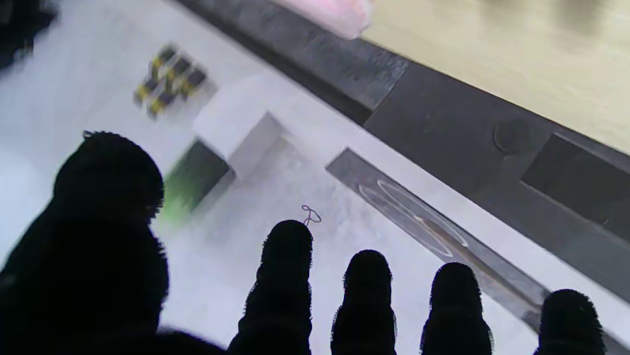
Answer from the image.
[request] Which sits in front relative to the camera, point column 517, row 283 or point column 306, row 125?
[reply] point column 517, row 283
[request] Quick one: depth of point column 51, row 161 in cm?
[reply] 59.4
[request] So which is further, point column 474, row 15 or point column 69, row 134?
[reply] point column 69, row 134
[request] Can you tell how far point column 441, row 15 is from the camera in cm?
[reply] 25.5
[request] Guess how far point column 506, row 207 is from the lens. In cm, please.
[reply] 34.9
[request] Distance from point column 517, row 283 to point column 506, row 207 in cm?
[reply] 6.7
